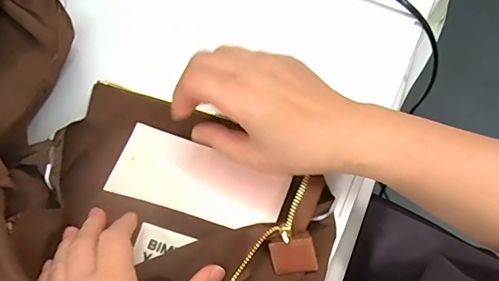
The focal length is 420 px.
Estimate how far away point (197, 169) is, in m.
0.355
